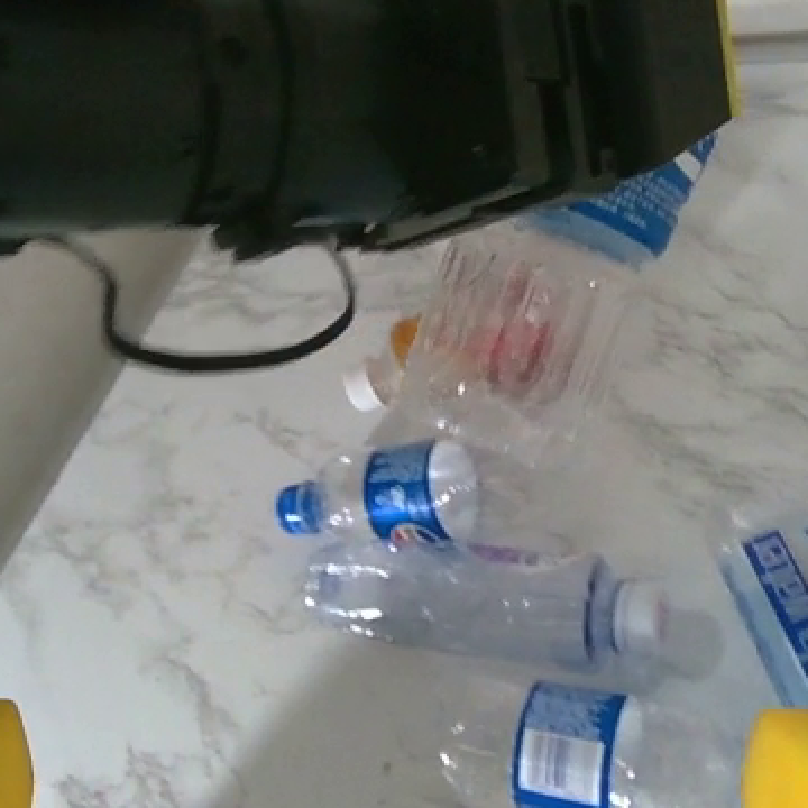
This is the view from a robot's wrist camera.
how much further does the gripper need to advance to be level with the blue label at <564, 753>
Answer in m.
around 0.200m
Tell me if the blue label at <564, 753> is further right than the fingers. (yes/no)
yes
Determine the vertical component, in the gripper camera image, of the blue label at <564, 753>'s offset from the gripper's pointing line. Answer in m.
down by 0.205m
